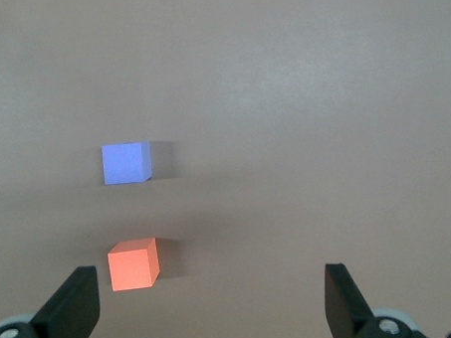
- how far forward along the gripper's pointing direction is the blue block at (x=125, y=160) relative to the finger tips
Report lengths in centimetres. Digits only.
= 41.7
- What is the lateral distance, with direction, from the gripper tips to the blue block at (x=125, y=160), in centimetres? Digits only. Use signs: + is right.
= -15.3
